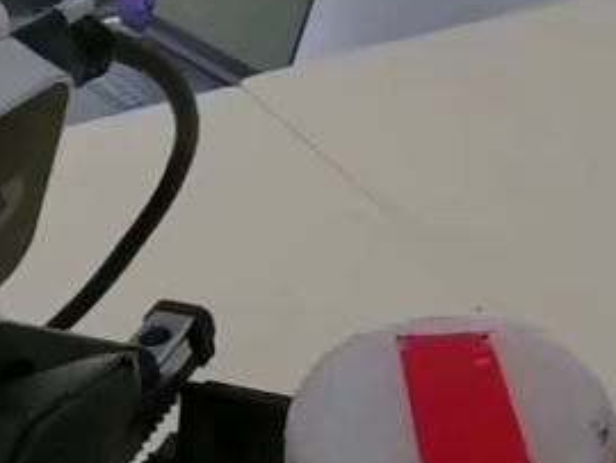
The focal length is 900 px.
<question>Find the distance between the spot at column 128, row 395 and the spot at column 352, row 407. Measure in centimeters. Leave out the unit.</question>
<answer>2.3</answer>
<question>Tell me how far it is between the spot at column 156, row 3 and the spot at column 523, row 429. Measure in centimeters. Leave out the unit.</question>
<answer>112.4</answer>
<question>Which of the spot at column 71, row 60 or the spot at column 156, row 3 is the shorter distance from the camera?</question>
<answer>spot at column 71, row 60</answer>
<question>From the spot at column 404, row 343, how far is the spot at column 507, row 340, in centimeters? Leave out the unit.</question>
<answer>1.1</answer>
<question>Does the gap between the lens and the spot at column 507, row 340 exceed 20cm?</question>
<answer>no</answer>
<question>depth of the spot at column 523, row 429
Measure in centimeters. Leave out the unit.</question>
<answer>8.9</answer>
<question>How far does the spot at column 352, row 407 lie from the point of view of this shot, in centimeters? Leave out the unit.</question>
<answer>9.2</answer>
